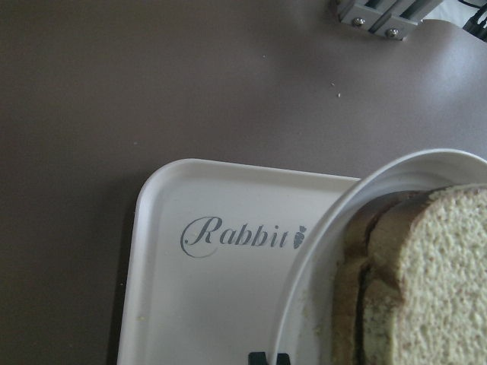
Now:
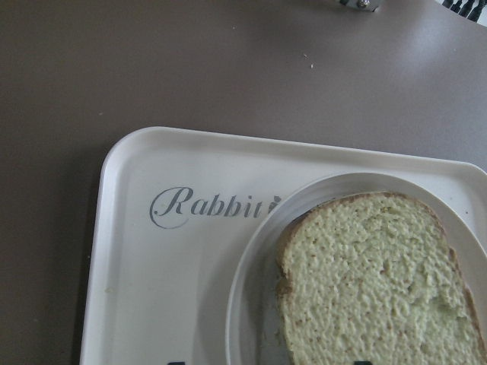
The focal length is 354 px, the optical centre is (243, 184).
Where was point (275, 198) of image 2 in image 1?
[301, 227]
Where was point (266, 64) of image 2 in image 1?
[295, 93]
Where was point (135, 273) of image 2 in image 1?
[166, 301]
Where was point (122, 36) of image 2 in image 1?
[157, 65]
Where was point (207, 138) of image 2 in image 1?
[237, 169]
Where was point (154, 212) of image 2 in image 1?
[185, 241]
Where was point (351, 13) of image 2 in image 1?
[380, 41]
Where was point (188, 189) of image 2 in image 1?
[217, 219]
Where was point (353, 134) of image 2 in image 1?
[377, 164]
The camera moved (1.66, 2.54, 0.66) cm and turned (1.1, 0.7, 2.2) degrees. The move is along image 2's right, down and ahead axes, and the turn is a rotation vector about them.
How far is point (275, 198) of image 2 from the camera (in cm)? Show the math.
In image 1: (301, 227)
Lens distortion: small
With the camera's turn undone = (301, 227) rotated by (-1.1, -0.7, -2.2) degrees = (298, 232)
Parallax in y = 232 − 198 = 34 px
Pixels from centre = 232 − 184 = 48 px
Depth = (focal length × move down − pixels from centre × move ahead) ÷ parallax = (354 × 2.54 − 48 × 0.66) ÷ 34 = (899.16 − 31.68) ÷ 34 = 867.48 ÷ 34 = 25.5 cm
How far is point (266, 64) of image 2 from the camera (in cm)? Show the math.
In image 1: (295, 93)
Lens distortion: small
With the camera's turn undone = (295, 93) rotated by (-1.1, -0.7, -2.2) degrees = (287, 99)
Parallax in y = 99 − 64 = 35 px
Pixels from centre = 99 − 184 = -85 px
Depth = (focal length × move down − pixels from centre × move ahead) ÷ parallax = (354 × 2.54 − (-85) × 0.66) ÷ 35 = (899.16 − (-56.1)) ÷ 35 = 955.26 ÷ 35 = 27.3 cm
